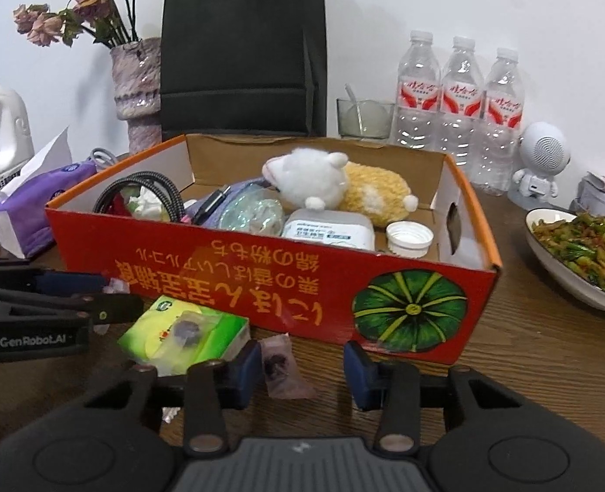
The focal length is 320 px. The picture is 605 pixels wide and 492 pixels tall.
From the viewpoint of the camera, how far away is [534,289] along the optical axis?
0.765ft

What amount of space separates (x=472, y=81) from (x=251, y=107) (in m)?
0.316

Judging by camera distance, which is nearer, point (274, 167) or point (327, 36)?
point (274, 167)

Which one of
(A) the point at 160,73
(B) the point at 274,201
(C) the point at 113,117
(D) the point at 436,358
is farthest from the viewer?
(C) the point at 113,117

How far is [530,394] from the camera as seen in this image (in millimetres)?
146

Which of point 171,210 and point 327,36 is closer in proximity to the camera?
point 171,210

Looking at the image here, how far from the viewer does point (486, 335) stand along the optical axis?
19.2 cm

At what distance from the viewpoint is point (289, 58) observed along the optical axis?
0.377 metres

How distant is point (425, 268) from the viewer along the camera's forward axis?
141 millimetres

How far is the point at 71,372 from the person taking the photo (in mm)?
159

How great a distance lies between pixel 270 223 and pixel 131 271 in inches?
4.36

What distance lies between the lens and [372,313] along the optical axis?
164 mm

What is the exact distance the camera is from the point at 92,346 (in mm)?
181

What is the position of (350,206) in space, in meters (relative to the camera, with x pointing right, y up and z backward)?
(0.042, 0.036, -0.285)

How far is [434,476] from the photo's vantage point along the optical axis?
0.137 ft

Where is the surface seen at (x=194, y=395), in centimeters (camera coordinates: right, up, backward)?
(-2.7, -3.7, -7.1)

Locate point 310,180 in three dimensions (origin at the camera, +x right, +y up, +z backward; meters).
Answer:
(0.006, 0.048, -0.235)

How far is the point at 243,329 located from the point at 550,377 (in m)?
0.202

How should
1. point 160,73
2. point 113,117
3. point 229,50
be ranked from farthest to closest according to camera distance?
point 113,117 → point 160,73 → point 229,50

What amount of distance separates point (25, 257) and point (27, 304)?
23.9cm

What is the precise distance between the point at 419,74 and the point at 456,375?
429mm

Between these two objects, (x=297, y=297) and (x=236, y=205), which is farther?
(x=236, y=205)

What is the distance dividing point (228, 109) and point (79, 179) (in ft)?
0.766
